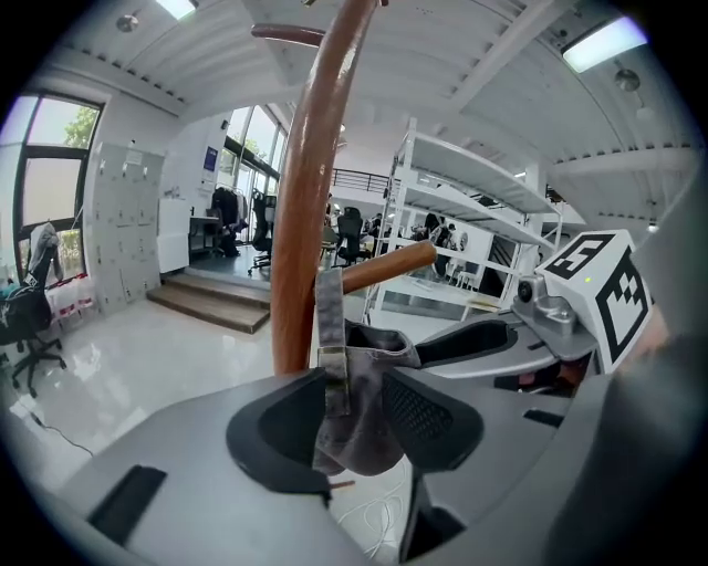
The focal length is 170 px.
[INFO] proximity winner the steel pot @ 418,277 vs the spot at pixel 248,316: Not visible.
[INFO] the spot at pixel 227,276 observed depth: 1.9 meters.
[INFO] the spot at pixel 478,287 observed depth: 3.8 meters.
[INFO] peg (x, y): 388,265
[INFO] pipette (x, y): Not in this picture.
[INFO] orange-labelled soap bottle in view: Nope.
